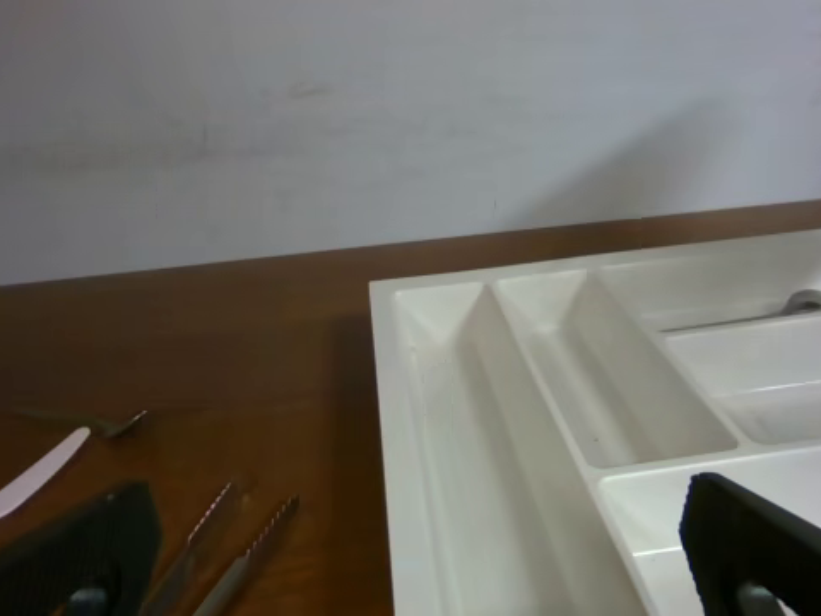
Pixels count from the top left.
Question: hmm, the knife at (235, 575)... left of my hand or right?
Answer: left

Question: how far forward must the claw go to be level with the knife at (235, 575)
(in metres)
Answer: approx. 0.118 metres

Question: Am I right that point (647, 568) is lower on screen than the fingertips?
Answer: yes

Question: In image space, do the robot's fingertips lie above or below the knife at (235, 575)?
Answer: above

